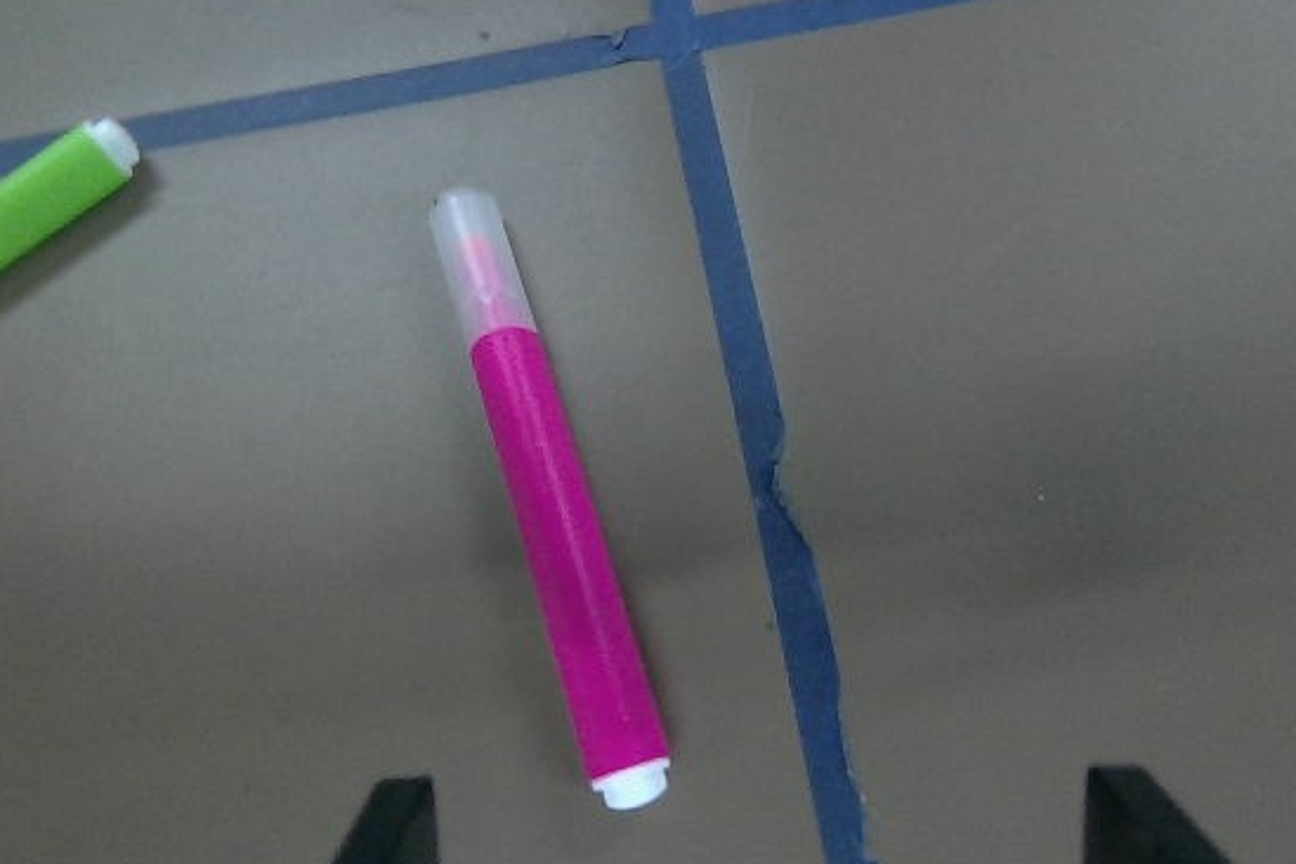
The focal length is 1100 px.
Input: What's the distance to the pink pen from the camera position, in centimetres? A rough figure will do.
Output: 21
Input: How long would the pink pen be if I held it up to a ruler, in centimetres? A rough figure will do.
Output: 14
